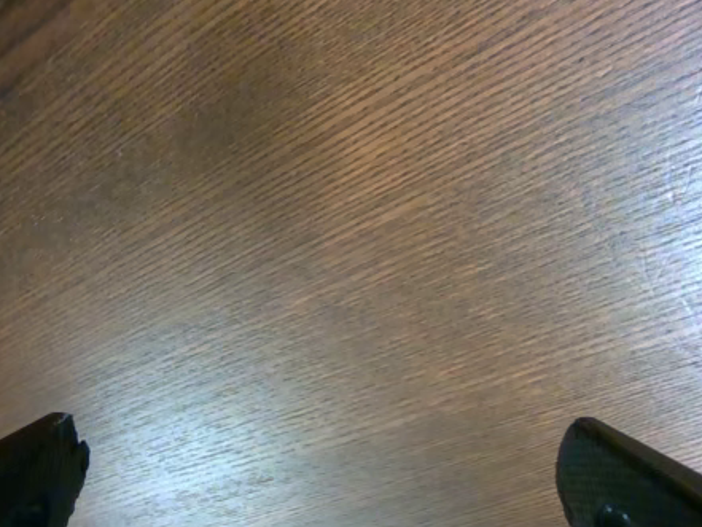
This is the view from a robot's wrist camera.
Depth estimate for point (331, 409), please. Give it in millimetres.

206 millimetres, roughly.

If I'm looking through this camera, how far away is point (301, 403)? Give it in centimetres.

Around 20.7 centimetres.

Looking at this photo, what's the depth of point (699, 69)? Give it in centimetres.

It's roughly 14.2 centimetres from the lens.

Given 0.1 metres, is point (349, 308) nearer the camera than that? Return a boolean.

False

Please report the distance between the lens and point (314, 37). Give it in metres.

Looks like 0.152 metres.

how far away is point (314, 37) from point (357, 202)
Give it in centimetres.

It comes to 5.3 centimetres.

